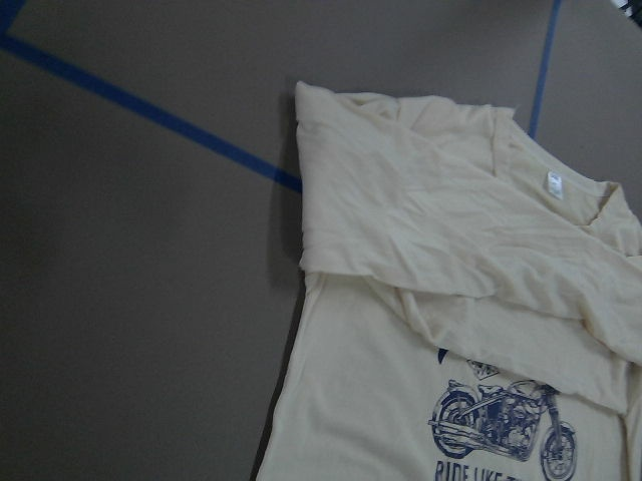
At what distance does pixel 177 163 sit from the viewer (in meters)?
0.286

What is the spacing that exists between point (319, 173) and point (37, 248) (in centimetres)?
17.6

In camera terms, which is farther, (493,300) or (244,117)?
(493,300)

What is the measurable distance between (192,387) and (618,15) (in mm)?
623

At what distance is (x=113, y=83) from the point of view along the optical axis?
27.3cm

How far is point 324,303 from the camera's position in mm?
319

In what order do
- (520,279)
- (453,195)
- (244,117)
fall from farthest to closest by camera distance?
(520,279) → (453,195) → (244,117)

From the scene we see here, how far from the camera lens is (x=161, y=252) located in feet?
0.904

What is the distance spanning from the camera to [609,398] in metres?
0.457

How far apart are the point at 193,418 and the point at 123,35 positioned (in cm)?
23.2

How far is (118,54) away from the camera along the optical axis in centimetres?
27.7

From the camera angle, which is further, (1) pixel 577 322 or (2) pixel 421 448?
(1) pixel 577 322

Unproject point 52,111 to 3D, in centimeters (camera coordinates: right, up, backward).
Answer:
(-14.8, 7.3, -25.7)

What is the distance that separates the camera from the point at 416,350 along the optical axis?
13.78 inches

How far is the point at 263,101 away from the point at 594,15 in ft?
1.433

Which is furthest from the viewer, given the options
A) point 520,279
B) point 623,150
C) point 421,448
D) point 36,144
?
point 623,150

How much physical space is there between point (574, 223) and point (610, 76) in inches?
7.81

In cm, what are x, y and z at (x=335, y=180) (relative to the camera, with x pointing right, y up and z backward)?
(1.0, 4.4, -33.2)

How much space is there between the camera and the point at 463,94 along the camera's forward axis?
411 millimetres

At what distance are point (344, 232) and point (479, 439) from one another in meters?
0.198

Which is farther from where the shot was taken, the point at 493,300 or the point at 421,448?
the point at 493,300

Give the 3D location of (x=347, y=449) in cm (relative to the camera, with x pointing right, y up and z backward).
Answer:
(1.7, -13.6, -30.8)

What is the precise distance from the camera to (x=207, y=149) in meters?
0.296
